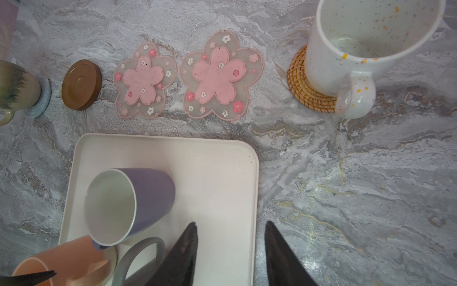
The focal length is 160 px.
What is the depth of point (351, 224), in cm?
20.4
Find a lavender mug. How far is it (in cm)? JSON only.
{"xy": [135, 194], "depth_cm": 19.4}
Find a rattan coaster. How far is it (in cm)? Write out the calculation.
Position in the image: (319, 102)
Edge pixels: (293, 58), (323, 112)
Size in pixels = sqrt((323 - 293)^2 + (112 - 58)^2) = 62 px
Actual size ≈ 8.9 cm
Depth = focal length * actual size / size in pixels = 160 * 8.9 / 62 = 23.0 cm
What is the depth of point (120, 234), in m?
0.209
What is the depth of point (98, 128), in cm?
34.4
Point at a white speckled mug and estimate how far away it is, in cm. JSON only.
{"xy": [364, 33], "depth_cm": 20.1}
